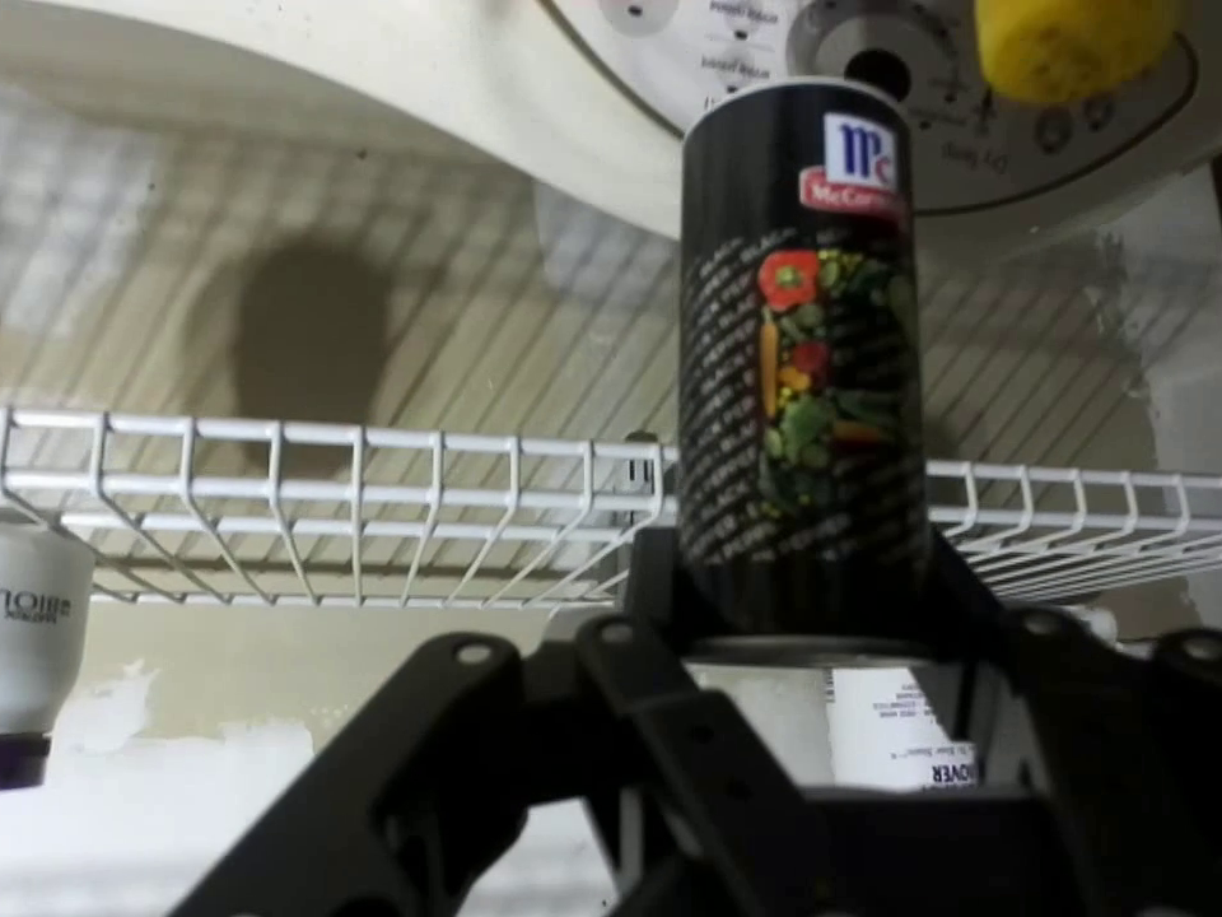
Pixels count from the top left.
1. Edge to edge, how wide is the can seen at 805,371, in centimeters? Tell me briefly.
To grasp the can seen at 805,371, the gripper must open about 3.8 cm.
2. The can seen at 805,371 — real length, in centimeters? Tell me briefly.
The overall length of the can seen at 805,371 works out to 8.8 cm.
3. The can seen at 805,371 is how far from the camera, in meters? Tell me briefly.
The distance from the camera to the can seen at 805,371 is 0.138 m.
